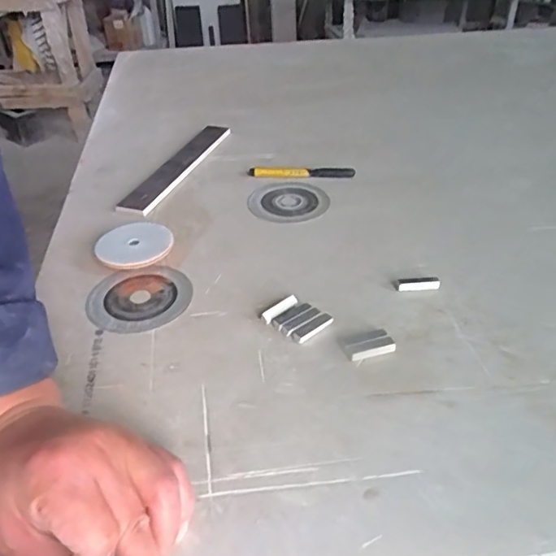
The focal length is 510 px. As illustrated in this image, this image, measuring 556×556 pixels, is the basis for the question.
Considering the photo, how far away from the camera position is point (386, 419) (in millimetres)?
368

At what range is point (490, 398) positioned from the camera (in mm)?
383

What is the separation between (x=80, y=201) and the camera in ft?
2.138

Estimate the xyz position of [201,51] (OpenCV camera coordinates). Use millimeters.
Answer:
(-184, -543, 1229)

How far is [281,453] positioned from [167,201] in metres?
0.388

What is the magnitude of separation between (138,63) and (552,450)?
1.102 meters

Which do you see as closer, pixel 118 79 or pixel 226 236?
pixel 226 236

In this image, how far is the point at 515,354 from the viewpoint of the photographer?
41.8cm

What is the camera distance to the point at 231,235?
0.574 metres

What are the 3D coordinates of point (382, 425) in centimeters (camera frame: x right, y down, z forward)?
(7.4, 10.5, 36.3)

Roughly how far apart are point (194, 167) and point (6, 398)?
46.7 centimetres

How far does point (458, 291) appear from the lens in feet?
1.594

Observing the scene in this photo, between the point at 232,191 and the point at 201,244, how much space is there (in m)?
0.122

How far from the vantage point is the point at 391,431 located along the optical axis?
359 mm

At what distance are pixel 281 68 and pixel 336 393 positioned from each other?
835 mm

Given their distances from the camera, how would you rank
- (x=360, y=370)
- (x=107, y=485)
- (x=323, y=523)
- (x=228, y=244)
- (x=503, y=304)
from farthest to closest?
(x=228, y=244) → (x=503, y=304) → (x=360, y=370) → (x=323, y=523) → (x=107, y=485)

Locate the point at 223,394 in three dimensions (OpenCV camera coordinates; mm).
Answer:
(-42, 90, 397)

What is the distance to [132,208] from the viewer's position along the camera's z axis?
23.57 inches

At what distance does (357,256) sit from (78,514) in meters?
0.369

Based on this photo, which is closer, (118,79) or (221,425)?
(221,425)

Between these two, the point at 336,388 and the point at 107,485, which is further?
the point at 336,388

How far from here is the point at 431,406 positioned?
37.8 cm

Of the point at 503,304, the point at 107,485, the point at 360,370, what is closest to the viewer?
the point at 107,485
